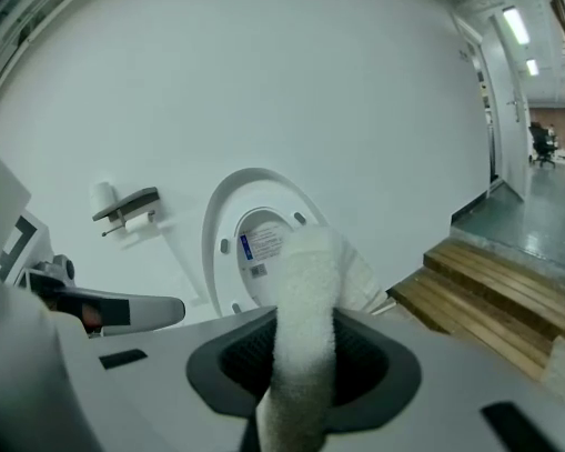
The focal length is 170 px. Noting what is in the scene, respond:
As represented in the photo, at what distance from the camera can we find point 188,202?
62.0 centimetres

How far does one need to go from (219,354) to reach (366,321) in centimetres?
7.0

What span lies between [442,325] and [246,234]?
1.040m

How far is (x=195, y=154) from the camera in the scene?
58.3 cm

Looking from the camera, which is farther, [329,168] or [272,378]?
[329,168]

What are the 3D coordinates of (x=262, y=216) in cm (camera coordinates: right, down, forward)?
(-6.3, -3.1, 52.7)

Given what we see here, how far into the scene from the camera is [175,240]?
0.645 meters

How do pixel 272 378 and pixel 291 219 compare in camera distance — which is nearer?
pixel 272 378

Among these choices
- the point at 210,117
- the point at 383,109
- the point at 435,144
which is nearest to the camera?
the point at 210,117

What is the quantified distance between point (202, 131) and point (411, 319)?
1.414 metres

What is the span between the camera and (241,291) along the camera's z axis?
0.447m

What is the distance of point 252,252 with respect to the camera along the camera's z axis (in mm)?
526

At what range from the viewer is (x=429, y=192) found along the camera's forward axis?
81.4 centimetres

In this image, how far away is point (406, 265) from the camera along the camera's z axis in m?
0.925

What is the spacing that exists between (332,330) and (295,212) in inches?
16.48

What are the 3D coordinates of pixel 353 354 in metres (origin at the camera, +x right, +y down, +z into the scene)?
(0.032, 0.062, 0.064)

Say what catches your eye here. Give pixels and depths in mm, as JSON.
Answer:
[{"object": "cloth", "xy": [305, 323], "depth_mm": 81}, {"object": "raised seat", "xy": [253, 237], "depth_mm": 526}]

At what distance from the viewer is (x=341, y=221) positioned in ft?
2.470
